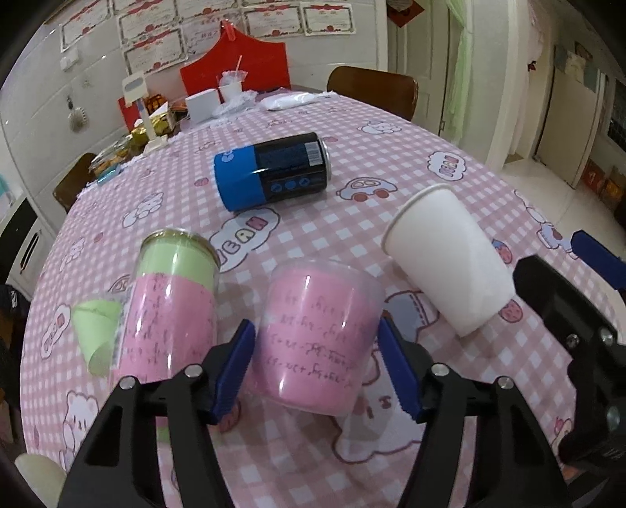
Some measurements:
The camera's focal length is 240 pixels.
Query: How far off is the surface at <241, 167> from whoever took this picture (m)? Number only.
Result: 0.206
Query: How far off is the surface at <187, 154> from whoever took this picture (m)? Number only.
Result: 0.401
Query: How far off is the surface at <441, 290> from whoever took this picture (m)? Number only.
Result: 0.134
Query: How far off is the surface at <213, 131> from whoever took this picture (m)? Number only.
Result: 0.471
Query: How far off is the surface at <493, 282> from whoever took this picture (m)? Number only.
Result: 0.111
